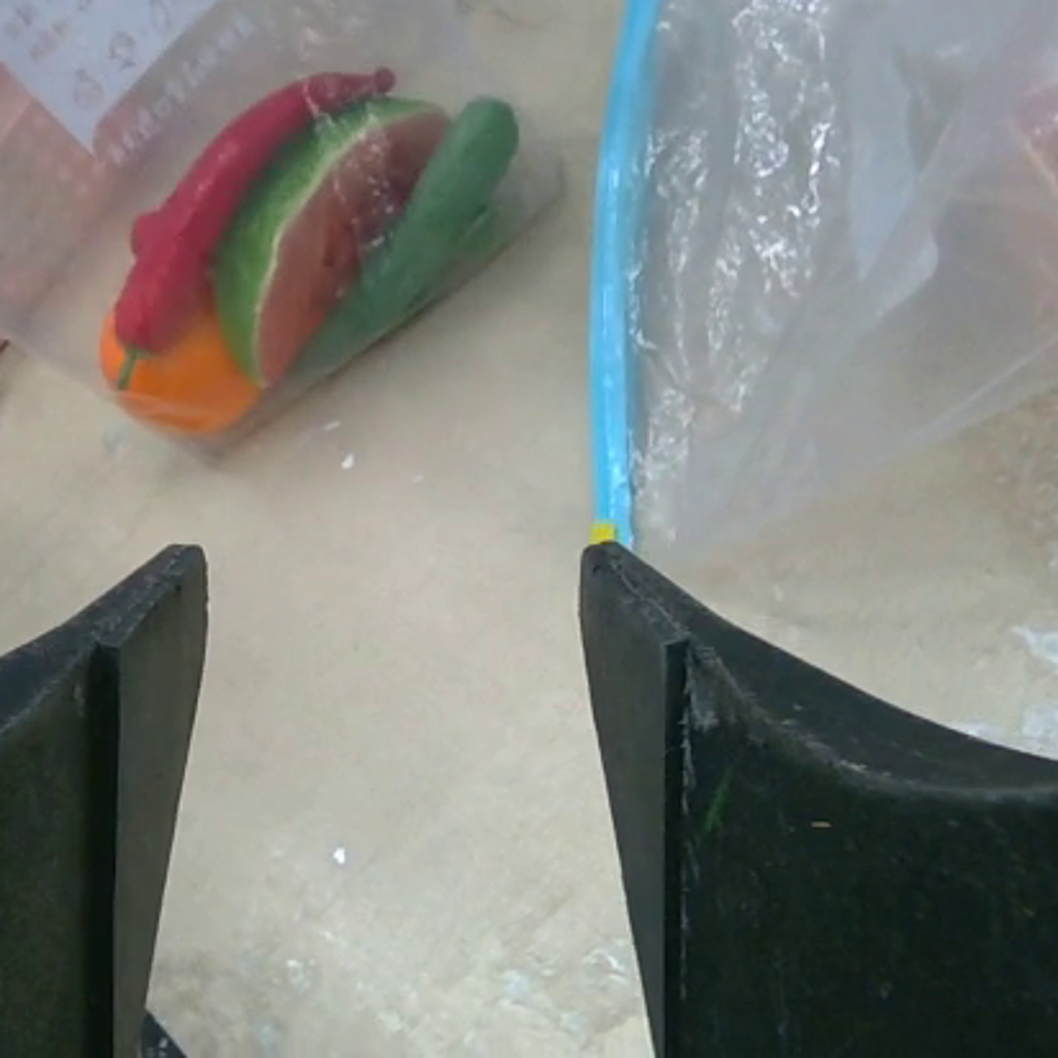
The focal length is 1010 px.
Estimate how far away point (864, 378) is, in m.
0.320
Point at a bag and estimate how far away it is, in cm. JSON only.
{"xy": [905, 160], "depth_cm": 30.4}
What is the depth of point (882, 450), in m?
0.319
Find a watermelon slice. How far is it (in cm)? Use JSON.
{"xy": [335, 191], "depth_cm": 39.7}
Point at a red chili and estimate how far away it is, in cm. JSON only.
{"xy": [173, 237], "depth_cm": 39.3}
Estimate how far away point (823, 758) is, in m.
0.071
